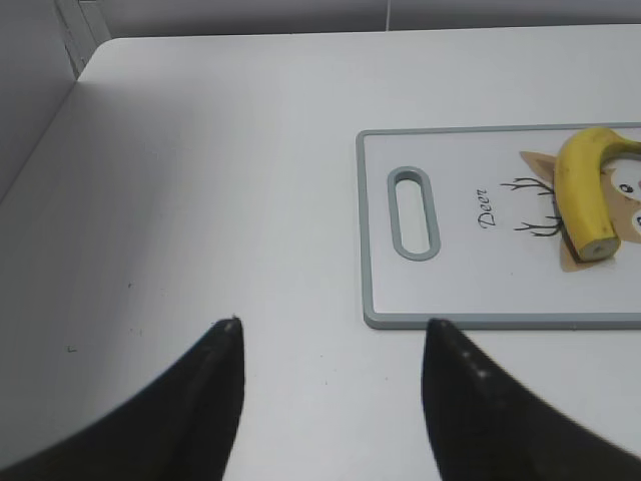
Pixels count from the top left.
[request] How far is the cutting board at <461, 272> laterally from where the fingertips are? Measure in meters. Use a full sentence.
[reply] Seen from the wrist camera, the cutting board at <461, 272> is offset from the fingertips by 0.110 meters right.
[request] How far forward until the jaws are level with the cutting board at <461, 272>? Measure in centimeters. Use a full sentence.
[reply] The forward distance from the fingertips along the gripper's pointing direction to the cutting board at <461, 272> is 26.7 centimeters.
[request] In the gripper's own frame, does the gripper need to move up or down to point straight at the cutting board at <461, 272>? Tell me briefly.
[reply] Shift down.
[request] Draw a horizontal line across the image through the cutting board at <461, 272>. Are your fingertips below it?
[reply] Yes.
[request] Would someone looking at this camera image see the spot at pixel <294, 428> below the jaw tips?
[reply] Yes.
